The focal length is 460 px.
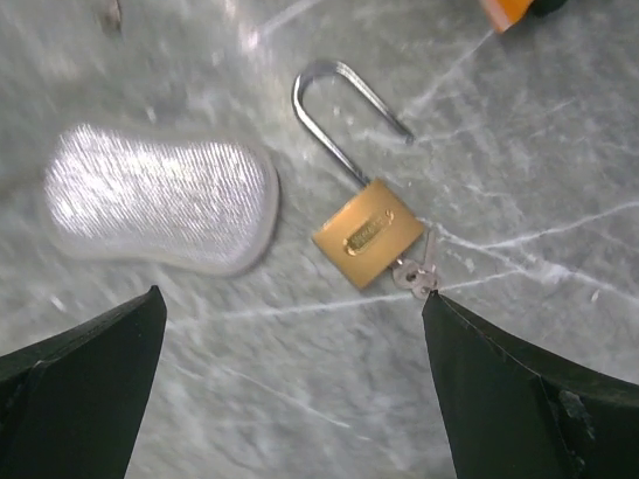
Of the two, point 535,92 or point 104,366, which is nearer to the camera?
point 104,366

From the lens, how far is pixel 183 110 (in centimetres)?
30.0

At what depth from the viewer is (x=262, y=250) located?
0.29 metres

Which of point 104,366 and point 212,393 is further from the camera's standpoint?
point 212,393

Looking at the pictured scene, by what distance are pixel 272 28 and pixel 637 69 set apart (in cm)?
23.3

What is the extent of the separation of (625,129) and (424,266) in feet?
0.51

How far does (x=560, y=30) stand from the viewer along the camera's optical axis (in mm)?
295

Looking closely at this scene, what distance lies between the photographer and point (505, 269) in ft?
0.99

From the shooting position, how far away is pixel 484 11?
0.29 meters

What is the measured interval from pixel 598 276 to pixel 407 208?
13.5 centimetres

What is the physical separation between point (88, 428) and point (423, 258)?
0.24 m

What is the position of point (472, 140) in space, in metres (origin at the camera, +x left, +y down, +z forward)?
(-0.098, -0.063, 0.299)

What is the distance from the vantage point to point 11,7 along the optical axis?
0.979ft

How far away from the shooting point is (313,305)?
0.30 m

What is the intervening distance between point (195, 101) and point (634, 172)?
0.29 metres

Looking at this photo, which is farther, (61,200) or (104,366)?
(61,200)

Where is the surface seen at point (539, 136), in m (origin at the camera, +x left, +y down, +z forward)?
(-0.141, -0.066, 0.298)

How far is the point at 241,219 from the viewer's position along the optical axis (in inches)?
11.35

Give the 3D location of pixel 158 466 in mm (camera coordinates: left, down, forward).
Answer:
(111, 156, 308)

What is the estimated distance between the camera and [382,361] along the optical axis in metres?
0.30

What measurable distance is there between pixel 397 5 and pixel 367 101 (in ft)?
0.21
